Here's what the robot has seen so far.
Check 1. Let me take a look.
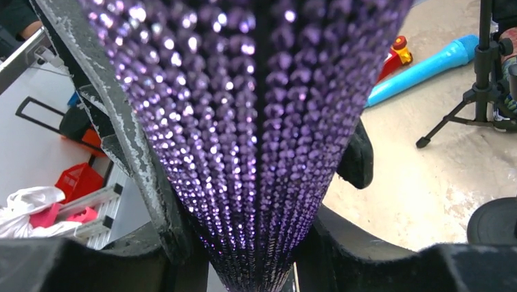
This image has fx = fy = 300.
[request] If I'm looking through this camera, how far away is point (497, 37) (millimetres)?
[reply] 518
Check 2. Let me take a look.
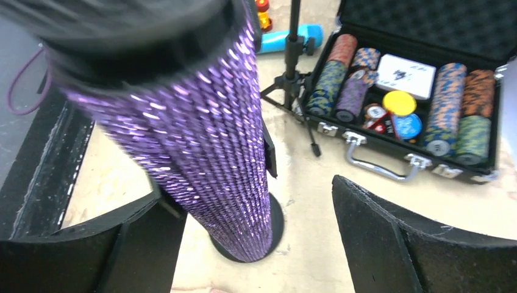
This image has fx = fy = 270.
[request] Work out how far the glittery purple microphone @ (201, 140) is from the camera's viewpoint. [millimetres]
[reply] 77
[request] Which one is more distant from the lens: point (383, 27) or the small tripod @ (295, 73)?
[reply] point (383, 27)
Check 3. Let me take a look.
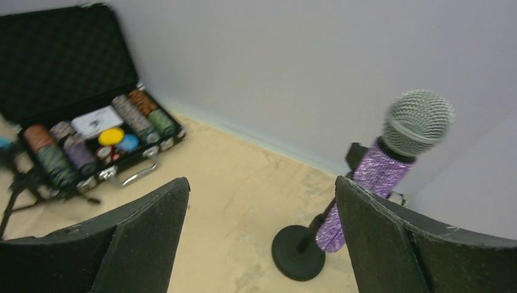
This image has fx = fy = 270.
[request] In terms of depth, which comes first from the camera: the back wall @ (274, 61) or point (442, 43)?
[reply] point (442, 43)
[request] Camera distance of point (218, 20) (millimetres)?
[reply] 554
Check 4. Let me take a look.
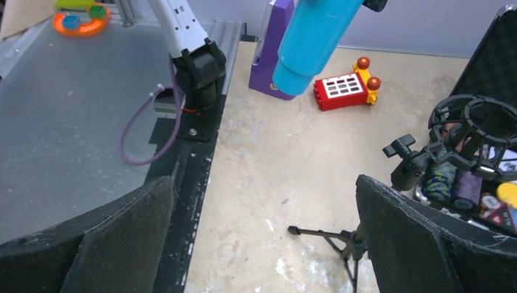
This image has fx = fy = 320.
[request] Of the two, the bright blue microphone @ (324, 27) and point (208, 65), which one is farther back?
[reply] point (208, 65)
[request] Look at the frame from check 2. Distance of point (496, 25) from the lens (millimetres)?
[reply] 418
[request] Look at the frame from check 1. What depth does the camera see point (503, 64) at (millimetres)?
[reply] 480
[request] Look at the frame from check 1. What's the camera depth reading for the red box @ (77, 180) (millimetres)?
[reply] 2413
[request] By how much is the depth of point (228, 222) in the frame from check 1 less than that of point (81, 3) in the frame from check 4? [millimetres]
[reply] 772
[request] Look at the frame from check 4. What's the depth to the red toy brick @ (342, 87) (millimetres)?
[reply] 661
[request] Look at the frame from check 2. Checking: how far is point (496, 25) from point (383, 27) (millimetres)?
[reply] 167
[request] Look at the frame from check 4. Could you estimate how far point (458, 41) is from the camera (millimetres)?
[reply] 804
